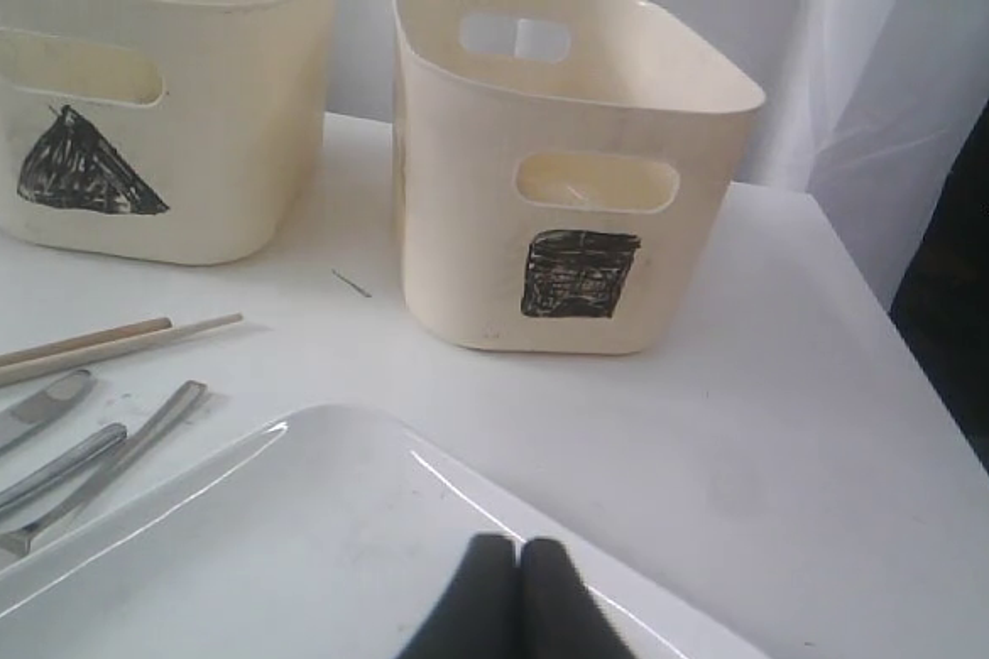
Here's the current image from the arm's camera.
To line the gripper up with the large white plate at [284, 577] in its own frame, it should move 8.0 centimetres to the left and 9.8 centimetres down.
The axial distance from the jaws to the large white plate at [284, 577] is 15.2 centimetres.
